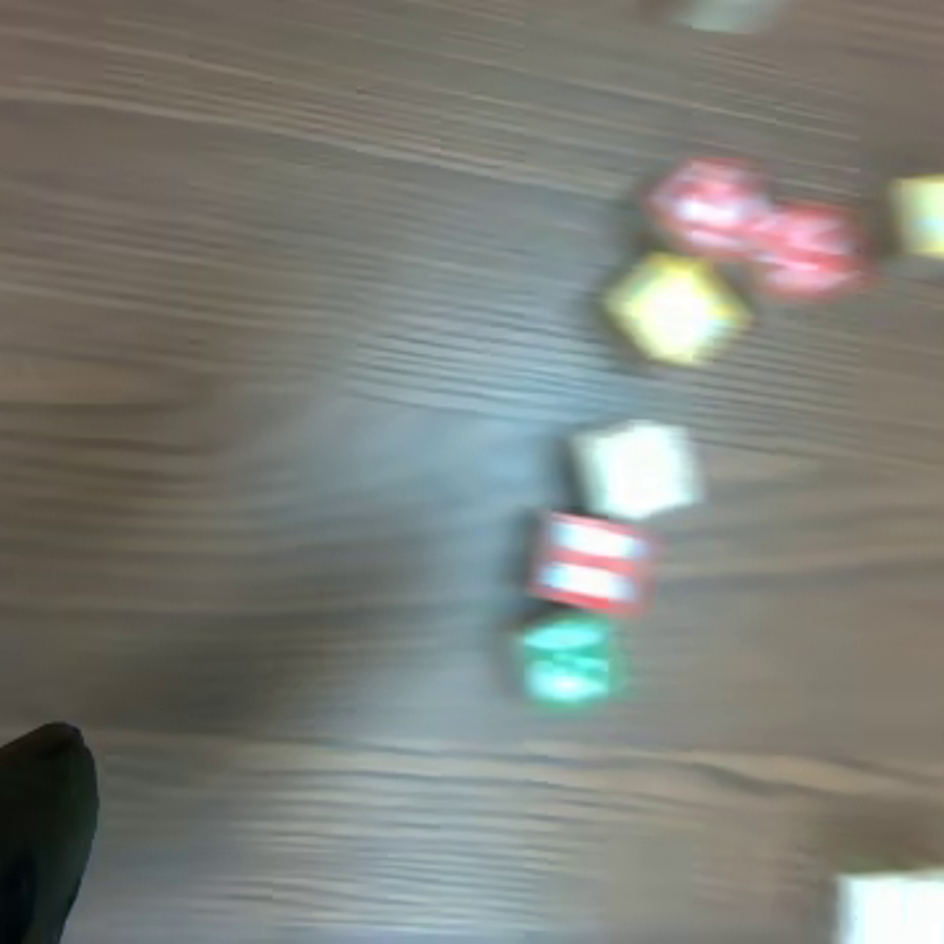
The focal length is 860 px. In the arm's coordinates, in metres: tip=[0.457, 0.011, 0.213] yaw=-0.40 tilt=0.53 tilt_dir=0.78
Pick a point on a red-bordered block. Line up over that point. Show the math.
Red-bordered block: pixel (591, 551)
Where the gripper would land: (394, 581)
Gap right in the picture ~ 0.066 m
Gap up in the picture ~ 0.013 m
Picture right, in the arm's axes = (cos(yaw), sin(yaw)) = (cos(-0.40), sin(-0.40)) = (0.921, -0.389)
Picture up, in the arm's axes = (-sin(yaw), cos(yaw)) = (0.389, 0.921)
Move = gap right * picture right + gap up * picture up = 0.066 * (0.921, -0.389) + 0.013 * (0.389, 0.921) = (0.066, -0.014) m
New position = tip + move = (0.457, 0.011) + (0.066, -0.014) = (0.523, -0.003) m
Distance to move = sqrt(0.066**2 + (-0.014)**2) = 0.067 m
Lined up already (within 0.02 m)? 0.067 >= 0.02, so no
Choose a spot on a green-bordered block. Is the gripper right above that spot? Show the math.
Green-bordered block: pixel (567, 646)
Where the gripper would land: (394, 581)
Gap right in the picture ~ 0.058 m
Gap up in the picture ~ -0.020 m
Picture right, in the arm's axes = (cos(yaw), sin(yaw)) = (cos(-0.40), sin(-0.40)) = (0.921, -0.389)
Picture up, in the arm's axes = (-sin(yaw), cos(yaw)) = (0.389, 0.921)
Move = gap right * picture right + gap up * picture up = 0.058 * (0.921, -0.389) + (-0.020) * (0.389, 0.921) = (0.046, -0.041) m
New position = tip + move = (0.457, 0.011) + (0.046, -0.041) = (0.503, -0.030) m
Distance to move = sqrt(0.046**2 + (-0.041)**2) = 0.062 m
Lined up (within 0.02 m)? 0.062 >= 0.02, so no
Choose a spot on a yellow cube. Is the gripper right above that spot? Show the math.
Yellow cube: pixel (677, 313)
Where the gripper would land: (394, 581)
Gap right in the picture ~ 0.097 m
Gap up in the picture ~ 0.097 m
Picture right, in the arm's axes = (cos(yaw), sin(yaw)) = (cos(-0.40), sin(-0.40)) = (0.921, -0.389)
Picture up, in the arm's axes = (-sin(yaw), cos(yaw)) = (0.389, 0.921)
Move = gap right * picture right + gap up * picture up = 0.097 * (0.921, -0.389) + 0.097 * (0.389, 0.921) = (0.127, 0.052) m
New position = tip + move = (0.457, 0.011) + (0.127, 0.052) = (0.584, 0.063) m
Distance to move = sqrt(0.127**2 + 0.052**2) = 0.137 m
Lined up (within 0.02 m)? 0.137 >= 0.02, so no
